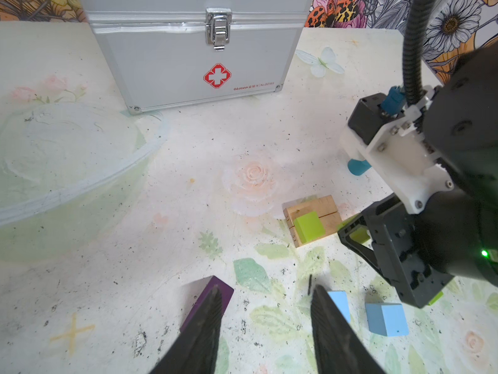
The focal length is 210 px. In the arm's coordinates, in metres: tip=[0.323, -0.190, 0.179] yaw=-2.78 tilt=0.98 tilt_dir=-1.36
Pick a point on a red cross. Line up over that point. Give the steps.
Red cross: at (218, 75)
Where the gripper would land: (233, 301)
Offset right in the picture: about -0.047 m
Offset up in the picture: about 0.270 m
Picture right, in the arm's axes = (cos(yaw), sin(yaw)) = (cos(-2.78), sin(-2.78)) = (-0.935, -0.354)
Picture up, in the arm's axes = (-sin(yaw), cos(yaw)) = (0.354, -0.935)
Move = offset right * picture right + offset up * picture up = -0.047 * (-0.935, -0.354) + 0.270 * (0.354, -0.935) = (0.140, -0.236) m
Target = tip + move = (0.323, -0.190) + (0.140, -0.236) = (0.463, -0.426) m
Distance to move = sqrt(0.140^2 + (-0.236)^2) = 0.274 m
Lined up to begin with (within 0.02 m)? 0.274 >= 0.02, so no
